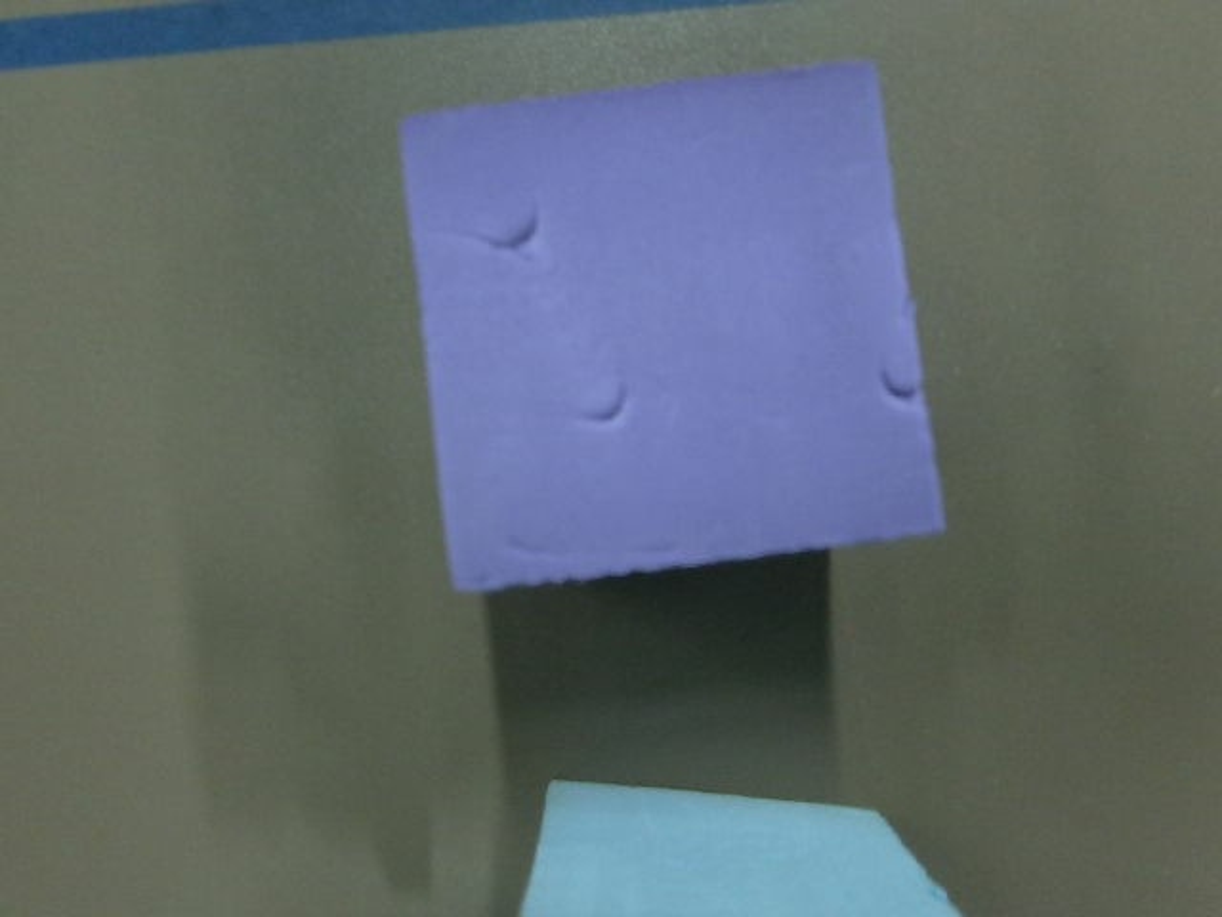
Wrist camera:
Report the depth value at the purple block at pixel (669, 304). Reply in plain English.
Answer: As far as I can tell, the purple block at pixel (669, 304) is 11.0 cm from the camera.
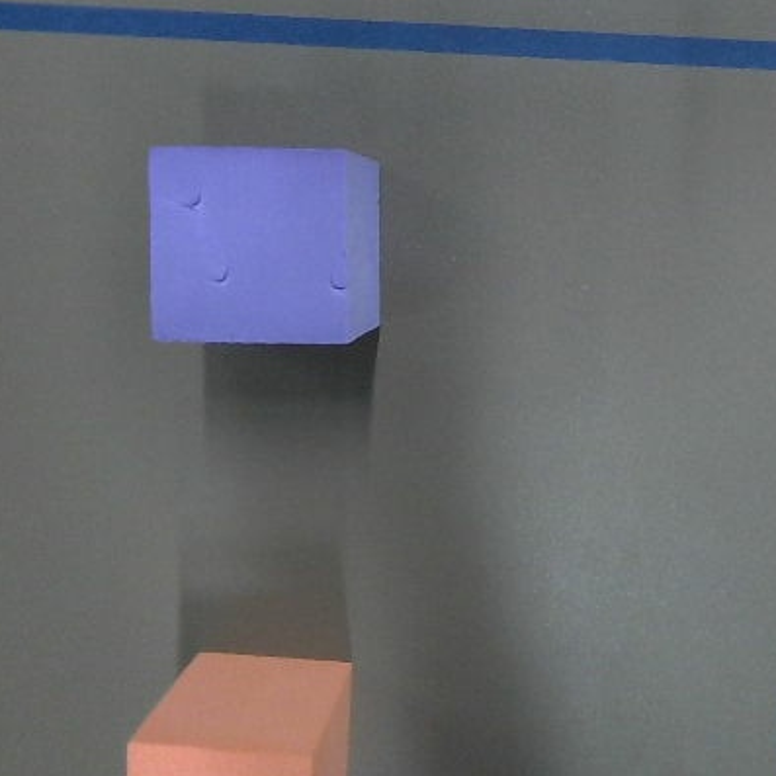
Report the depth value at the purple block at pixel (264, 233). Reply in plain English.
Answer: As far as I can tell, the purple block at pixel (264, 233) is 27.7 cm from the camera.
